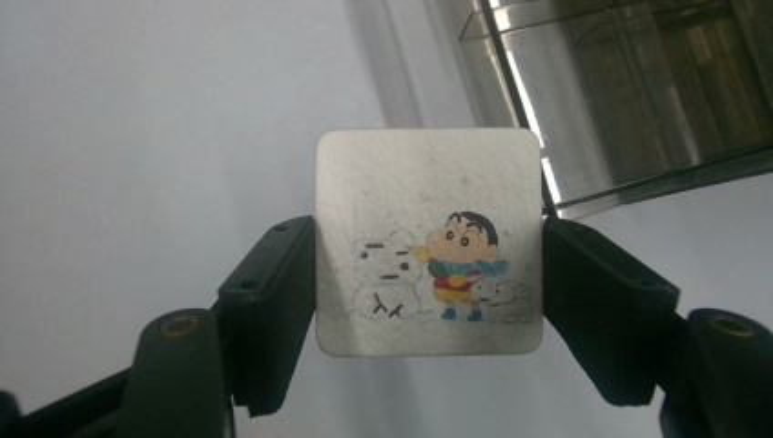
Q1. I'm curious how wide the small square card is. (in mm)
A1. 49 mm

